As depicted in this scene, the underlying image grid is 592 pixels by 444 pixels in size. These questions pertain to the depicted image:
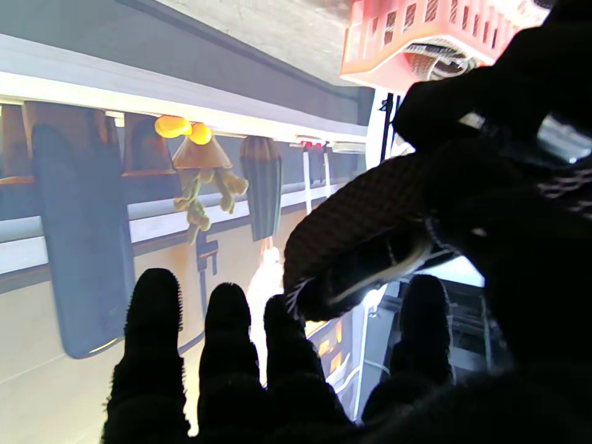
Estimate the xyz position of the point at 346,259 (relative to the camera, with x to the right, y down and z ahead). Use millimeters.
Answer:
(17, 13, 115)

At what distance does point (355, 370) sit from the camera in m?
1.24

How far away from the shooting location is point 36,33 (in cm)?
29.8

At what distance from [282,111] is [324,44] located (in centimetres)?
17.1

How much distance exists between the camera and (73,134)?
330mm

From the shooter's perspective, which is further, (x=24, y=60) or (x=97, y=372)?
(x=97, y=372)

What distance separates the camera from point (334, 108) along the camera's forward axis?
2.932 ft

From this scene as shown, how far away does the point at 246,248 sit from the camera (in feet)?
1.98

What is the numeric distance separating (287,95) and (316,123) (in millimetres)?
137

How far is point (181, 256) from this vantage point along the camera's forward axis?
1.524 ft

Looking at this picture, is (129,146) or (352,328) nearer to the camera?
(129,146)

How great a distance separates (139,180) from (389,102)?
96.1cm

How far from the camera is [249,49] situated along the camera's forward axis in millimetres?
569

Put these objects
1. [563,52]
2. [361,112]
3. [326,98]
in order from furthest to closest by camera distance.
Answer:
[361,112]
[326,98]
[563,52]

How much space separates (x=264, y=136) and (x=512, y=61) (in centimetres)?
55.7

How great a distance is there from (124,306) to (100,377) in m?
0.08

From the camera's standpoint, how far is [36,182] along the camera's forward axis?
0.30 m

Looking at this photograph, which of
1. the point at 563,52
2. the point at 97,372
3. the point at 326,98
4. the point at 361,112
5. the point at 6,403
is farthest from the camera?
the point at 361,112

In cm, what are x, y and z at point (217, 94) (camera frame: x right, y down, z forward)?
(-11.9, -19.3, 50.9)

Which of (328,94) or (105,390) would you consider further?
(328,94)

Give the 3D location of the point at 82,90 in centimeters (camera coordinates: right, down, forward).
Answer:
(-21.5, -13.2, 33.6)

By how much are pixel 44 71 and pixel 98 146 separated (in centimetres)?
7.9

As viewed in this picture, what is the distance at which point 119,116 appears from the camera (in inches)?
14.62
